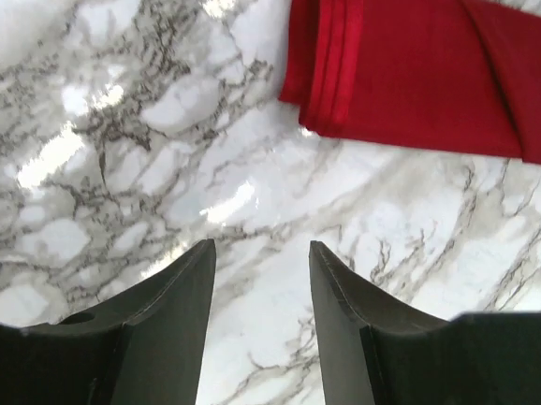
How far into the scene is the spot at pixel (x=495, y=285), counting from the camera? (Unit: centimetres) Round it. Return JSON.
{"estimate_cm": 29}
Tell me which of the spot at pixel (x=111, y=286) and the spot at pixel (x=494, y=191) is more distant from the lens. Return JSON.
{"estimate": "spot at pixel (x=494, y=191)"}
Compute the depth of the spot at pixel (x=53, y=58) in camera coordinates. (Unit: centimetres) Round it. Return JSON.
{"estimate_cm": 16}
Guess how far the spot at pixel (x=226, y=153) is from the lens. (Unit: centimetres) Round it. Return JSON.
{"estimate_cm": 20}
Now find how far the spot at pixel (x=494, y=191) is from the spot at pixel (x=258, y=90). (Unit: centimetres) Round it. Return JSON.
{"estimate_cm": 19}
